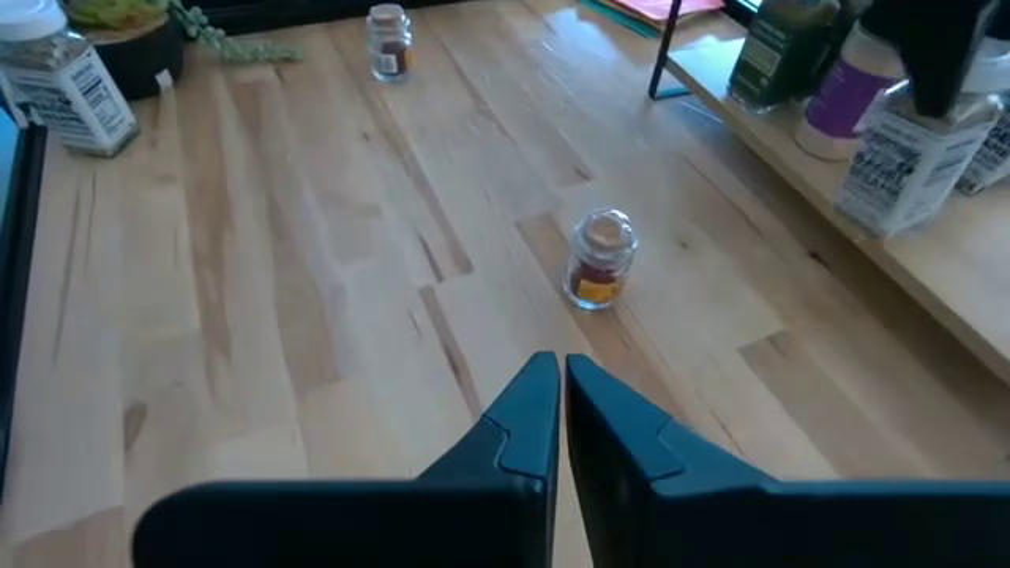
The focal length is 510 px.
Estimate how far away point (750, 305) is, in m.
0.356
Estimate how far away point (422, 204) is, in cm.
39.9
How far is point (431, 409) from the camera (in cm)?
29.7
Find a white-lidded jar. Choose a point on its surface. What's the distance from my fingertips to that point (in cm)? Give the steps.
Where the fingertips would meet: at (564, 374), depth: about 10.9 cm
White-lidded jar: at (51, 63), depth: about 35.1 cm
Ahead = object depth - fingertip depth = 35.1 - 10.9 = 24.2 cm
Right of the fingertips: about -33.1 cm
Down from the fingertips: about -17.3 cm
Distance = sqrt(ahead^2 + right^2 + down^2) = sqrt(24.2^2 + (-33.1)^2 + (-17.3)^2) = 44.5 cm
